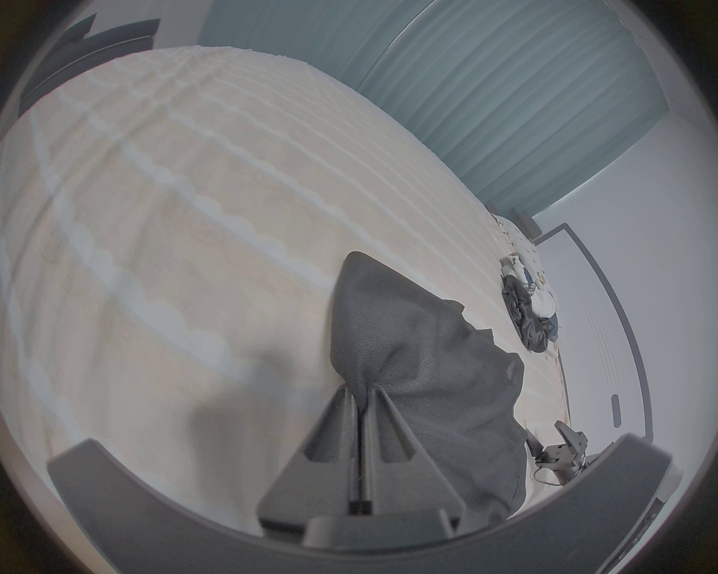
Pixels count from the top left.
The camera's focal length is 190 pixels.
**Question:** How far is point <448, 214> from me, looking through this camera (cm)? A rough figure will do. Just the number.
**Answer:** 42

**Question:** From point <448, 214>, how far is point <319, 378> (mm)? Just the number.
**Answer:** 451

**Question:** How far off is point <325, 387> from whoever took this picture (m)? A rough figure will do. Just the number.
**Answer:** 0.11

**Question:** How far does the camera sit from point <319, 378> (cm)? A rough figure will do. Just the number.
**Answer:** 11

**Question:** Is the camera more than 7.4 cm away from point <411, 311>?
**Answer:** Yes

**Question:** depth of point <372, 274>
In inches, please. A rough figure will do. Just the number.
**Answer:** 6

